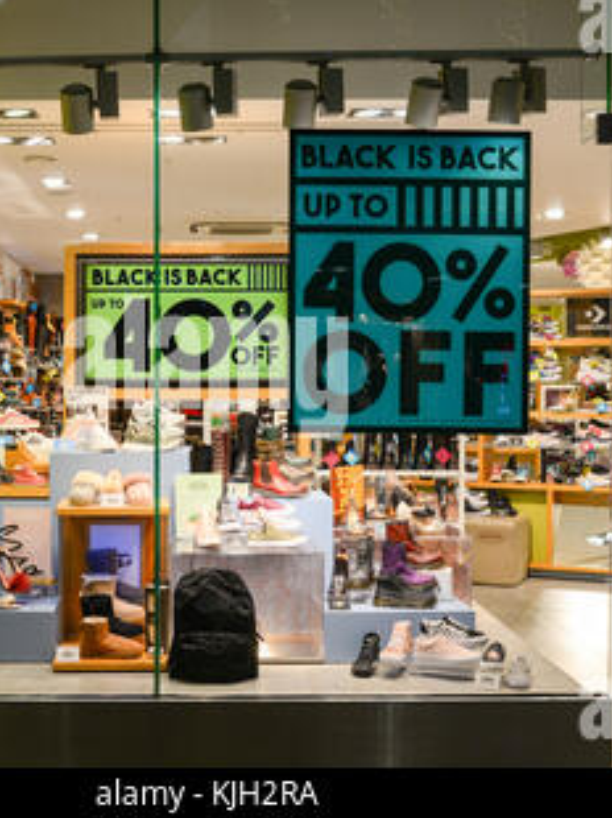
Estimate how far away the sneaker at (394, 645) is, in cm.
352.9
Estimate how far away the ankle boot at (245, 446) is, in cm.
419.5
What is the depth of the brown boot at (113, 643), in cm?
361.5
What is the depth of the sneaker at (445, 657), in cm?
339.6
